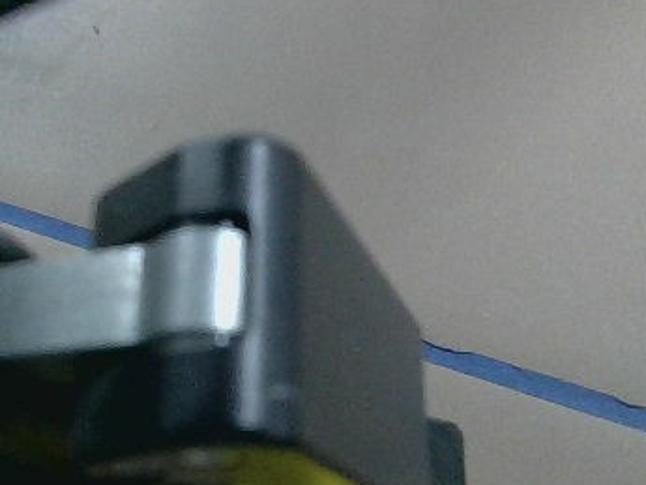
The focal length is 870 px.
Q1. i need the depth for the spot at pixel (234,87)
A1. 43.1 centimeters

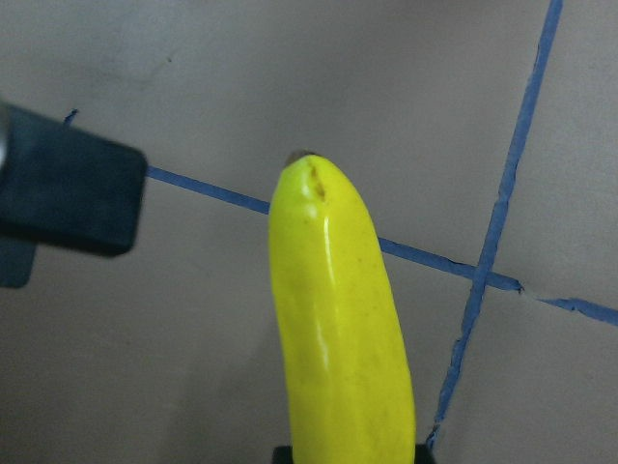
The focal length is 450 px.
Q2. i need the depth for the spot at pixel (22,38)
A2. 47.5 centimeters

